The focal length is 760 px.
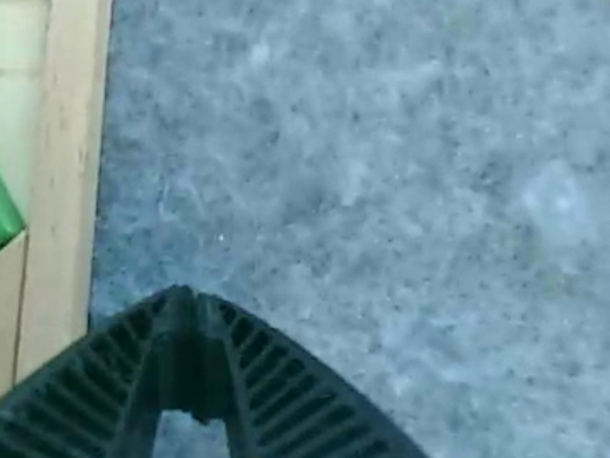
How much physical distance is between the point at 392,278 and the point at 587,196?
1.43 inches

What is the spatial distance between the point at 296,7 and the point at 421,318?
0.198ft

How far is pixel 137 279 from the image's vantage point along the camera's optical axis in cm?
13.6

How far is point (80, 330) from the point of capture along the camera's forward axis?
0.432 feet

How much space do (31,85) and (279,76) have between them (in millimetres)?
46

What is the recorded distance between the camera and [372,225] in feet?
0.450

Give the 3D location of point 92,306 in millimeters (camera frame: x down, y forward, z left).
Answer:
(14, 135, 38)

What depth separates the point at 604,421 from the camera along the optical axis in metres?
0.135

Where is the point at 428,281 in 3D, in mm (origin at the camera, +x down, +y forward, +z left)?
(9, 137, -21)

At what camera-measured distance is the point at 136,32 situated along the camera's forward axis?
13.9cm

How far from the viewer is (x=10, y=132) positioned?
13.6cm

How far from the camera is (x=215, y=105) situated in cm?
13.8

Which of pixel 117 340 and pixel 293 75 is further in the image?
pixel 293 75

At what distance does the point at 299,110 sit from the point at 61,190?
1.76 inches

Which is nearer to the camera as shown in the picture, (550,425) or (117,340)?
(117,340)

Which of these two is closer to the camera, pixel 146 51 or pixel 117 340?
pixel 117 340

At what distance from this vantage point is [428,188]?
137 millimetres

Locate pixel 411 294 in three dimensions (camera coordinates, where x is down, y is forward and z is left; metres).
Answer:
(0.011, 0.137, -0.018)

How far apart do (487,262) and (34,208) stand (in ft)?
0.260

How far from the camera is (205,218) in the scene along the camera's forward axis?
0.137 meters
